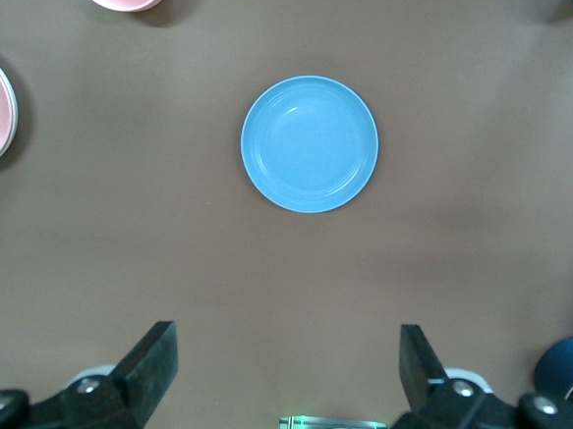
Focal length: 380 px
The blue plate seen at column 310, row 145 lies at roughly 56.7 cm from the camera.
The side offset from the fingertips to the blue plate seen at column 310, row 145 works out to 0.4 cm right.
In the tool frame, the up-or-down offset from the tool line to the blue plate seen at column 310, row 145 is 8.5 cm up.
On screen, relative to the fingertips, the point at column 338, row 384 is lower.
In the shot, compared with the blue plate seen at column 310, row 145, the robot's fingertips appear lower.
